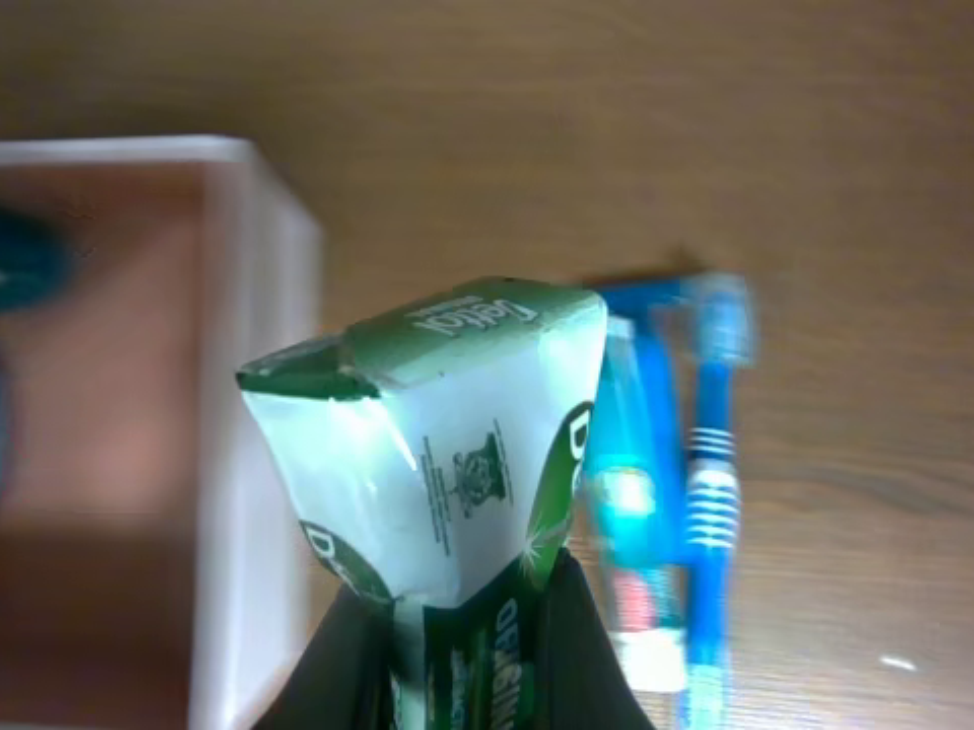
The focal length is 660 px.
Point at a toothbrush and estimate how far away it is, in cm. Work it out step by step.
Location: (719, 295)
Edge pixels: (688, 501), (739, 502)
Apparent size = √((739 − 688)² + (502 − 501)²) = 51 px
Physical size ≈ 2.0 cm
Depth = focal length × physical size / apparent size = 660 × 2.0 / 51 = 25.9 cm
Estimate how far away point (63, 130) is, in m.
0.318
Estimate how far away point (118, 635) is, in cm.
28.9
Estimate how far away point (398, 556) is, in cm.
6.9
